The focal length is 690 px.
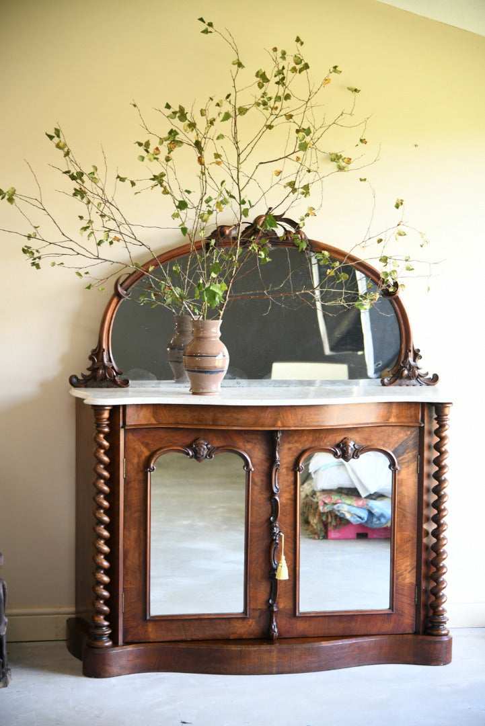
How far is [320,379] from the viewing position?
2.89m

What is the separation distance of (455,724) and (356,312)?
1547 millimetres

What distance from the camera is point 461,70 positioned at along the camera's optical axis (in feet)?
9.80

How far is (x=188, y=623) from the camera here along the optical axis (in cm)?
246

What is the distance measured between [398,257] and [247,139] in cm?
81

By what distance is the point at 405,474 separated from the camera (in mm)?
2588

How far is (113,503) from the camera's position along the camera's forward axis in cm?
244

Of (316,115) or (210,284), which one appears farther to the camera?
(316,115)

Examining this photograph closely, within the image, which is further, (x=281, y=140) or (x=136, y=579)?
(x=281, y=140)

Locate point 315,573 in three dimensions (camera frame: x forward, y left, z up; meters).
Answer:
(2.52, -0.26, -0.77)

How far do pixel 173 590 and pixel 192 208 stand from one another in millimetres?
1490

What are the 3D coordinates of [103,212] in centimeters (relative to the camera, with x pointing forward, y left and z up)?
(280, 56, 61)

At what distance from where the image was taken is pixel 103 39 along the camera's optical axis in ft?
9.12

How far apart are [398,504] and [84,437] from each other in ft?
4.01

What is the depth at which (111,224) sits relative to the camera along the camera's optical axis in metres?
2.81

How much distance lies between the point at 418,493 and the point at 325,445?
42 cm

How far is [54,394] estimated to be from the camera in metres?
2.80

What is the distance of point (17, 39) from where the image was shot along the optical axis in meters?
2.73

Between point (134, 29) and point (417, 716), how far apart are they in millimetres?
2746

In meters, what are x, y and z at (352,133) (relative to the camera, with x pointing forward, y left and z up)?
(2.93, -0.46, 0.97)
